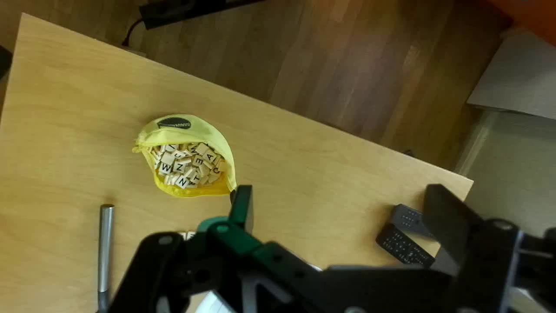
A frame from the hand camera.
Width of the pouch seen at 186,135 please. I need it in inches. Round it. For the pouch seen at 186,135, the width is 6 in.
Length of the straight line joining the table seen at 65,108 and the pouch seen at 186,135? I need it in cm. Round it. Going straight from the table seen at 65,108 to the pouch seen at 186,135 covers 19 cm.
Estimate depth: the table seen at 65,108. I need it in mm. The table seen at 65,108 is at a depth of 501 mm.
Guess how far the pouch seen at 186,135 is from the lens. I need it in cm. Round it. Looking through the camera, the pouch seen at 186,135 is about 51 cm away.
